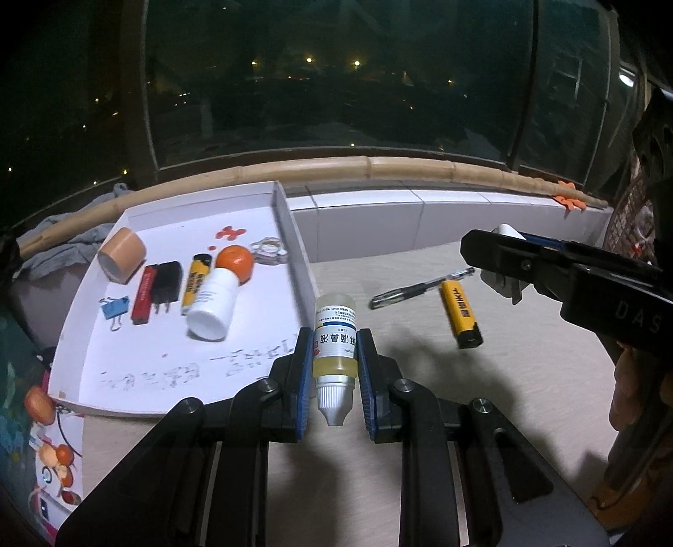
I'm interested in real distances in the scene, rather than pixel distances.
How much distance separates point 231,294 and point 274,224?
15.4cm

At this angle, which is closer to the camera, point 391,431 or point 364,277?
point 391,431

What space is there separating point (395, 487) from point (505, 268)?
15.2 centimetres

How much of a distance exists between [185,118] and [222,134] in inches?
3.04

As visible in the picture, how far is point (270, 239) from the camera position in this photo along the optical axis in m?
0.287

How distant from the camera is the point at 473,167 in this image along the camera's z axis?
48.0cm

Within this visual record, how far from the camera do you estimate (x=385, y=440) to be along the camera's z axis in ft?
0.225

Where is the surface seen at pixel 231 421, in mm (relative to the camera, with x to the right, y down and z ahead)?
(-29, 41, 61)

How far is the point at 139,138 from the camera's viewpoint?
302 mm

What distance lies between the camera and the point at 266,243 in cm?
28.3

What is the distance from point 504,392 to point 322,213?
345 mm

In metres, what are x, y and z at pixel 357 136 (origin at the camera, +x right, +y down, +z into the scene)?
(0.045, -0.266, 0.444)

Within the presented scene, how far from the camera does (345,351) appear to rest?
0.356 ft

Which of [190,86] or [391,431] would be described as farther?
[190,86]

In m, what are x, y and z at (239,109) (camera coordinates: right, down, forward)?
(-0.160, -0.282, 0.353)

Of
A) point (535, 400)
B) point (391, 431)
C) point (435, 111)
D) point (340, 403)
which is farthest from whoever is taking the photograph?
point (435, 111)

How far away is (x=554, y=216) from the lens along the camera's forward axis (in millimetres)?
619

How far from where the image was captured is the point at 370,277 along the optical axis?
0.908 ft

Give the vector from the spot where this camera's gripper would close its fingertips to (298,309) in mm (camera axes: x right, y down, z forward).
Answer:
(-32, -4, 107)

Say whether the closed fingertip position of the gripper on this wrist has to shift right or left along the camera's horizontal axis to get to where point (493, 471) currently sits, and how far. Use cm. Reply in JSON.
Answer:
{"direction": "right", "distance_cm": 4.0}

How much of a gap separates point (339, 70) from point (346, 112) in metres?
0.086

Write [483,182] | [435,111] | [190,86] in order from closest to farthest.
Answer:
[190,86]
[435,111]
[483,182]

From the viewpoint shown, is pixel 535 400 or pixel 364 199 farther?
pixel 364 199

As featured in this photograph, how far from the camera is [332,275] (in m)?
0.276

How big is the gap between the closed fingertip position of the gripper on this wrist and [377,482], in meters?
0.107

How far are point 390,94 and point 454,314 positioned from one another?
0.422 meters

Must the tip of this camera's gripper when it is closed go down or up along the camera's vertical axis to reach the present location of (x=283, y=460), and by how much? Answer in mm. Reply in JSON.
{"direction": "down", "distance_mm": 89}
